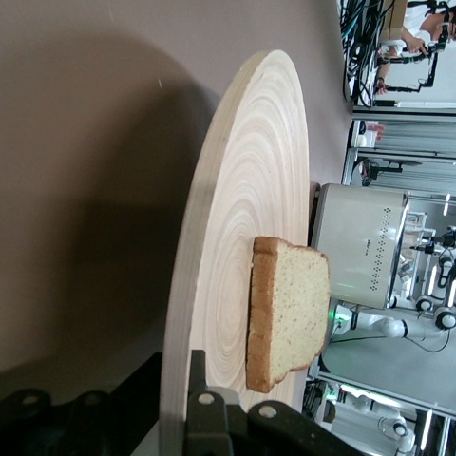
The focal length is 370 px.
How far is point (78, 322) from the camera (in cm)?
17.1
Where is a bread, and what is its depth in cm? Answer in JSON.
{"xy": [291, 275], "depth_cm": 25.9}
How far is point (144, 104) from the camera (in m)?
0.19
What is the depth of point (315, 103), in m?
0.65
